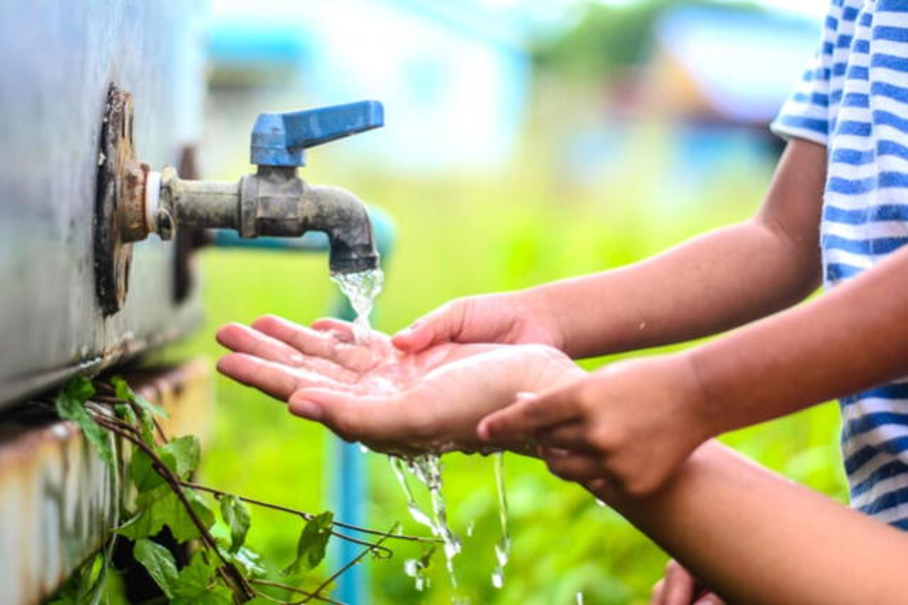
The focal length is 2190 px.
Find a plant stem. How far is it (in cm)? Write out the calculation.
Pixel: (311, 516)
Opposite edges: (180, 482), (439, 541)
Apparent size = √((439 - 180)² + (541 - 482)²) = 266 px
Real size ≈ 10.5 cm
Depth = focal length × real size / apparent size = 2190 × 10.5 / 266 = 86.4 cm
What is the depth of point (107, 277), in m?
0.826
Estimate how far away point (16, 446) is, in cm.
71.9
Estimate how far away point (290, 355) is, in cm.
88.8
